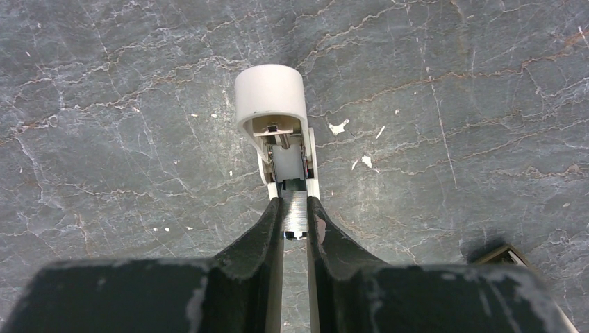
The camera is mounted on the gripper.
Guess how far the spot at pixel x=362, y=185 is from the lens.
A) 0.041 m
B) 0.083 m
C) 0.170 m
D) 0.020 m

C

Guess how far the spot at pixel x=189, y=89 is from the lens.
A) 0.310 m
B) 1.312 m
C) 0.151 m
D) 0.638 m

C

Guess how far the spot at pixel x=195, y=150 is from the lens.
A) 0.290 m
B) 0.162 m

B

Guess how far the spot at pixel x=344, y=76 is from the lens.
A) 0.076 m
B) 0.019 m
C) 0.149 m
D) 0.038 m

C

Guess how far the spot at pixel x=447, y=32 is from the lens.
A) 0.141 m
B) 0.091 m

A

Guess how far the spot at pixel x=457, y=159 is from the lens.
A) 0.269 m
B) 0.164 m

B

